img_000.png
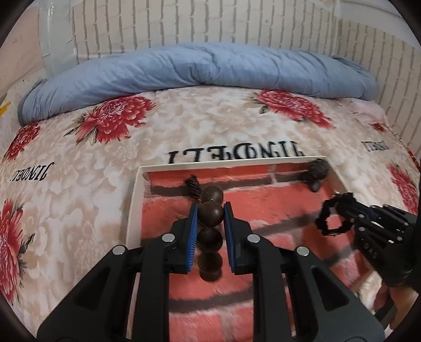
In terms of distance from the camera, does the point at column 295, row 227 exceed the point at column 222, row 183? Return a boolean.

False

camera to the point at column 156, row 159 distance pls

From the lens, the point at column 156, row 159 is about 27.8 cm away.

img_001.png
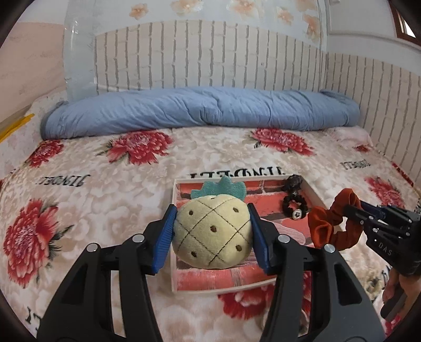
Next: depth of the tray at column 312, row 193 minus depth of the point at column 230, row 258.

The depth of the tray at column 312, row 193 exceeds that of the point at column 230, row 258 by 26.1 cm.

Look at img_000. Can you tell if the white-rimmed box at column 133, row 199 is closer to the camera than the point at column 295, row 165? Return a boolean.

True

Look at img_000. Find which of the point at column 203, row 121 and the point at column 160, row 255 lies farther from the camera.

Between the point at column 203, row 121 and the point at column 160, row 255, the greater distance from the camera belongs to the point at column 203, row 121.

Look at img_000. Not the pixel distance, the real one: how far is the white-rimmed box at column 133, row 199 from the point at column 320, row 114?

The vector from the white-rimmed box at column 133, row 199 to the point at column 320, row 114 has a length of 58.9 cm.

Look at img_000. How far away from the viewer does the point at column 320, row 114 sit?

The picture puts the point at column 320, row 114 at a depth of 45.1 cm.

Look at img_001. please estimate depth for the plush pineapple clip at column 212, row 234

The camera's distance to the plush pineapple clip at column 212, row 234 comes out to 9.1 cm.

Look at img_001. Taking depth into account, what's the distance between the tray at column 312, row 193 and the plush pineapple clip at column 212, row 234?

distance from the tray at column 312, row 193 to the plush pineapple clip at column 212, row 234 is roughly 36.2 cm

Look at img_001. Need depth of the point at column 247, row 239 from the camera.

From the lens, the point at column 247, row 239 is about 9.1 cm away.

